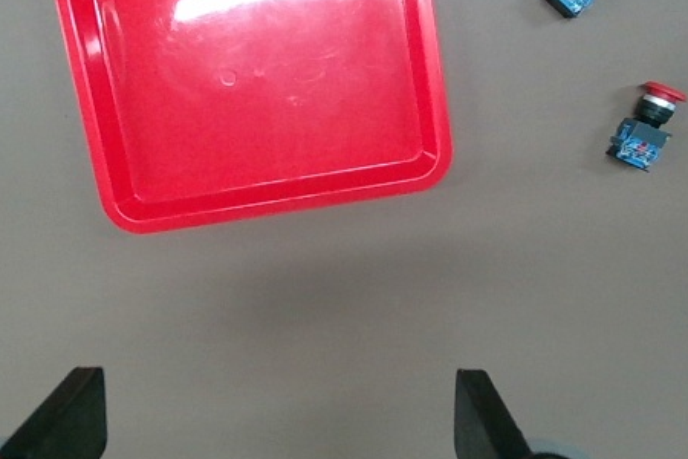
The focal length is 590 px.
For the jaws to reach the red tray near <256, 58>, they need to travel 51 mm to the left, 121 mm up and 409 mm forward.
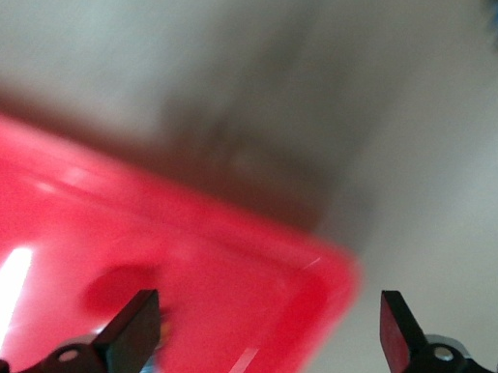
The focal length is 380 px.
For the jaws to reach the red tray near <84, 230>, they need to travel 112 mm to the left, 15 mm up and 53 mm forward.
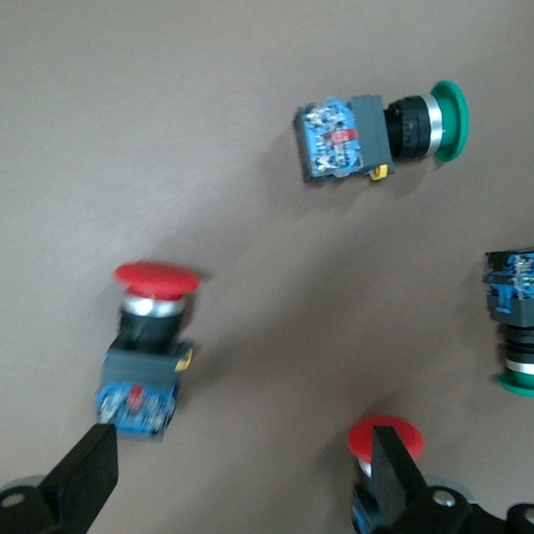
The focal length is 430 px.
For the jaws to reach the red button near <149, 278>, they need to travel 44 mm to the left, 57 mm up and 31 mm forward.
